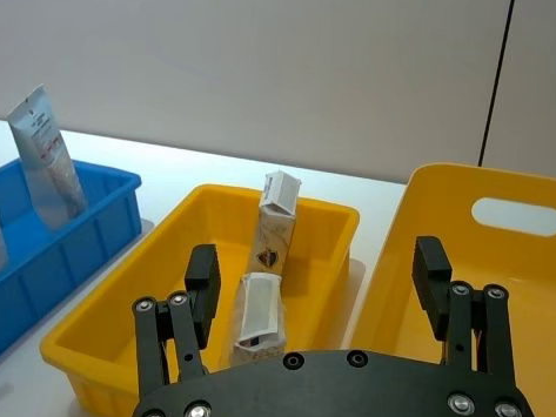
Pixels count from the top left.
Guess how far the spot at pixel (278, 343) is from the lens. Give it in centimeters.
Answer:
Roughly 28.0 cm from the viewpoint.
Guess how far the spot at pixel (252, 143) is from the lens. Give it in centimeters.
Answer:
Roughly 70.0 cm from the viewpoint.
Guess how far the spot at pixel (179, 20) is from the lens. Give it in centimeters.
Answer:
Roughly 62.7 cm from the viewpoint.
Guess how far the spot at pixel (476, 154) is from the lens. Give it in centimeters.
Answer:
Roughly 57.8 cm from the viewpoint.
Guess how far the spot at pixel (85, 58) is from the lens. Give it in centimeters.
Answer:
Roughly 71.8 cm from the viewpoint.
Guess how far the spot at pixel (148, 5) is from the lens. Give it in centimeters.
Answer:
Roughly 62.9 cm from the viewpoint.
What distance is the spot at pixel (363, 138) from the camera at (centimeters)?
Answer:
That's 62.6 cm.
Estimate, in the real 3D scene, the distance from the spot at pixel (363, 138) to the spot at pixel (252, 143). Give it in centimeters.
Answer:
17.3 cm or so.
